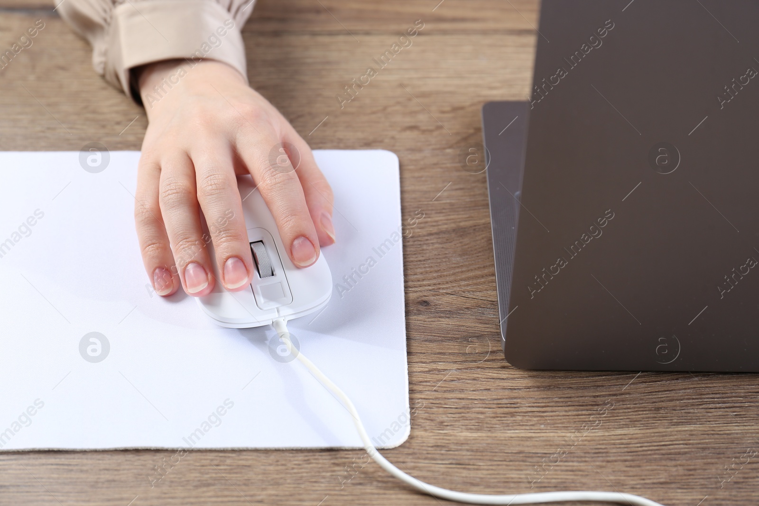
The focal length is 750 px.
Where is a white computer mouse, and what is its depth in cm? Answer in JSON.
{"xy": [267, 276], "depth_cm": 40.2}
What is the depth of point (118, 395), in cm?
37.1
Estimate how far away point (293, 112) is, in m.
0.51
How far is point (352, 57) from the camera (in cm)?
55.4
